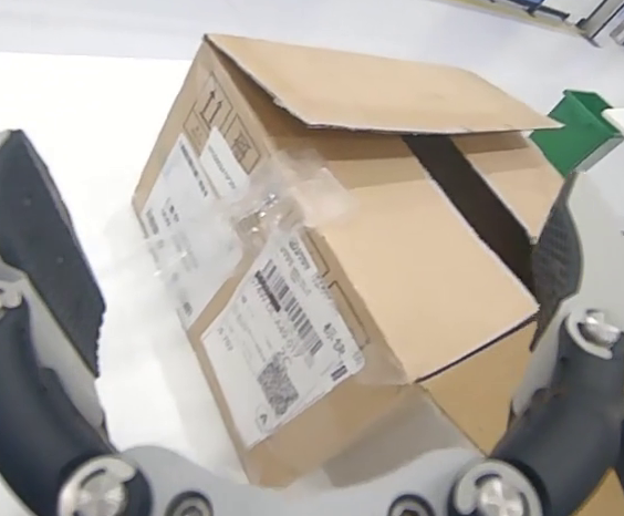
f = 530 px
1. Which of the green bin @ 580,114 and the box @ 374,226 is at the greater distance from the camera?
green bin
